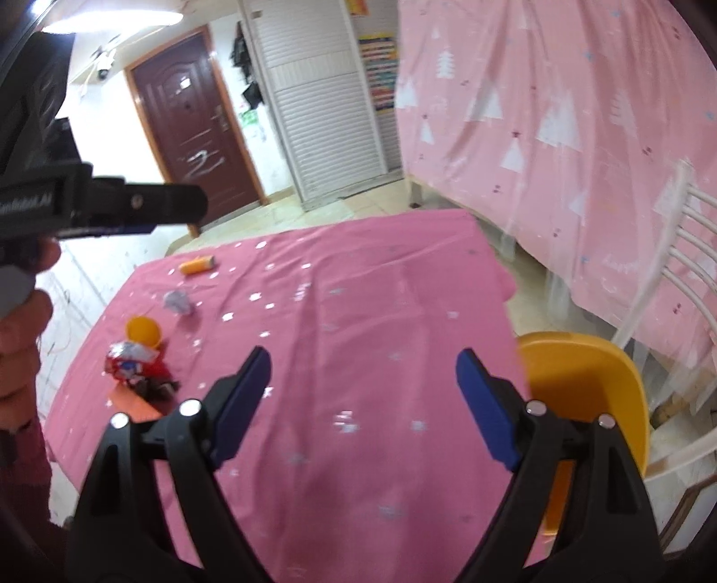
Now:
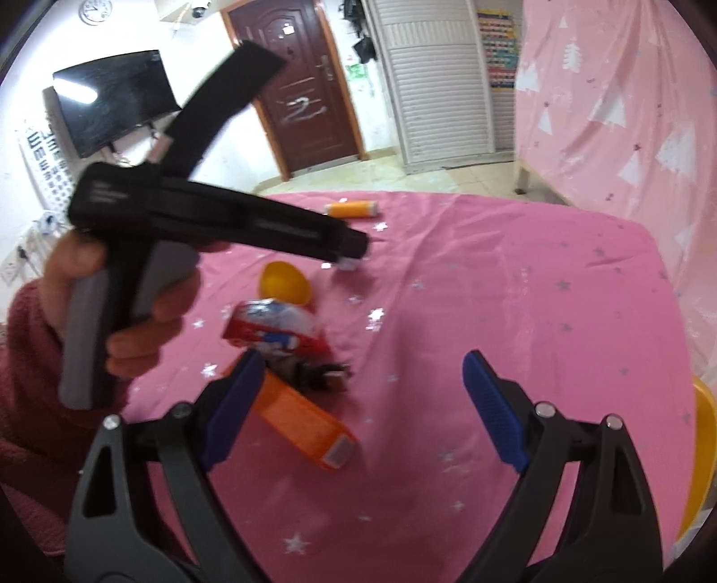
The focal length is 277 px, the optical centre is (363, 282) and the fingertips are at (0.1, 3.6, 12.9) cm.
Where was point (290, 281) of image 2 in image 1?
[146, 329]
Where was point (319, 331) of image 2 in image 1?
[155, 359]
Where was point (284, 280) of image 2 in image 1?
[141, 329]
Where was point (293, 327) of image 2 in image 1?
[139, 357]
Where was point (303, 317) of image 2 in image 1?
[145, 350]
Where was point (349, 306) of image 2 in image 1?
[184, 342]
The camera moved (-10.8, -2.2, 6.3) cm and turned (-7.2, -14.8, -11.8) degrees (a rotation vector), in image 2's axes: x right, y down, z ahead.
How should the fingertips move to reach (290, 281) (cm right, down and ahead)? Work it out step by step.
Same point in image 1: (146, 329)
Lens distortion: too large to triangulate
Depth ≈ 20.9 cm
Right of the camera ≈ -5.7 cm
Down from the camera ≈ -0.1 cm
From the fingertips = (right, down, depth) - fingertips = (-5.7, -0.1, 20.9) - (0.1, 3.6, 12.9) = (-5.8, -3.7, 8.0) cm
Between the fingers? no
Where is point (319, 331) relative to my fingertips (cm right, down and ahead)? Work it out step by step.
Same point in image 1: (155, 359)
Lens distortion: too large to triangulate
Depth ≈ 16.5 cm
Right of the camera = (x - centre x) * depth / focal length = (319 - 363) * 16.5 / 277 = -2.6 cm
Down from the camera = (y - centre y) * depth / focal length = (331 - 282) * 16.5 / 277 = 2.9 cm
From the fingertips = (right, down, depth) - fingertips = (-2.6, 2.9, 16.5) - (0.1, 3.6, 12.9) = (-2.7, -0.7, 3.6) cm
Between the fingers? no
